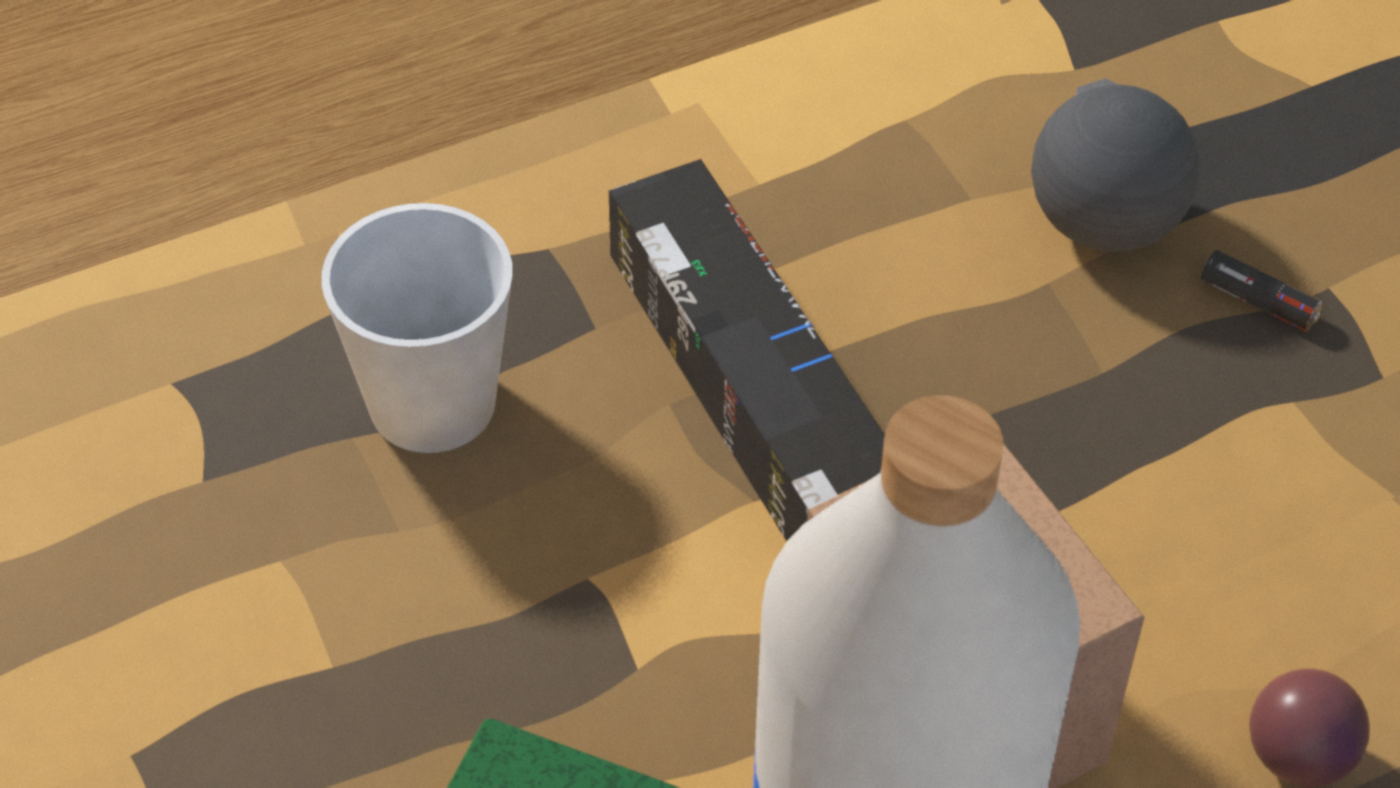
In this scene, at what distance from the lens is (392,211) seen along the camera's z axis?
1.010 metres

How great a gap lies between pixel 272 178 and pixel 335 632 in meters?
1.134

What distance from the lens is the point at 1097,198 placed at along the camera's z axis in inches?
41.74

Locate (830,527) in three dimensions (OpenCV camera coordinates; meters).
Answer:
(0.035, 0.036, 0.690)

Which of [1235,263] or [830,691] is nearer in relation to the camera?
[830,691]

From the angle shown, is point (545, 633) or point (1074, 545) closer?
point (1074, 545)

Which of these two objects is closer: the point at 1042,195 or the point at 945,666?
the point at 945,666

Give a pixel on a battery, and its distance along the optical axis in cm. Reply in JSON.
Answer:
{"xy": [1261, 290], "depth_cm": 107.8}

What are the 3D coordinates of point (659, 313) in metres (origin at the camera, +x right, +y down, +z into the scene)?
(-0.017, -0.033, 1.064)

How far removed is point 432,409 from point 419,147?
110.8 cm

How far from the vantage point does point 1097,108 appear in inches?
41.94

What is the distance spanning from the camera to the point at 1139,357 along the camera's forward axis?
107.1 cm

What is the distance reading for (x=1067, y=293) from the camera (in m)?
1.093

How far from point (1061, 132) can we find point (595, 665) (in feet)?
0.985

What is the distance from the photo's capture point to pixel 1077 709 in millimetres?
900

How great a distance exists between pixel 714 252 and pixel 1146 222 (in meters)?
0.181

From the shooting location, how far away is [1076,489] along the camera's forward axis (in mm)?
1028

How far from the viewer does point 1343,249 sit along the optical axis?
1.110 metres
